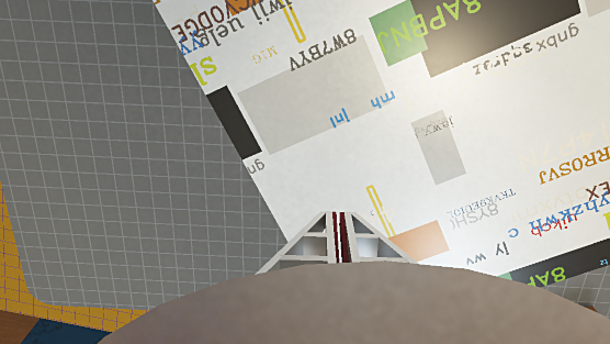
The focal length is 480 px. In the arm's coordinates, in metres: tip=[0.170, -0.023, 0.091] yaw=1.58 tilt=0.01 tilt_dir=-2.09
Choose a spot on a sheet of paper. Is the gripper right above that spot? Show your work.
Sheet of paper: at (428, 73)
Going straight down, the gripper lands at: (330, 88)
Error right in the picture ≈ 0.049 m
Error up in the picture ≈ 0.010 m
Picture right, in the arm's axes = (cos(yaw), sin(yaw)) = (cos(1.58), sin(1.58)) = (-0.009, 1.000)
Picture up, in the arm's axes = (-sin(yaw), cos(yaw)) = (-1.000, -0.009)
Move = error right × picture right + error up × picture up = 0.049 × (-0.009, 1.000) + 0.010 × (-1.000, -0.009) = (-0.010, 0.049) m
New position = tip + move = (0.170, -0.023) + (-0.010, 0.049) = (0.160, 0.026) m
Distance to move = √((-0.010)² + 0.049²) = 0.050 m
Lined up (within 0.02 m)? 0.050 ≥ 0.02, so no
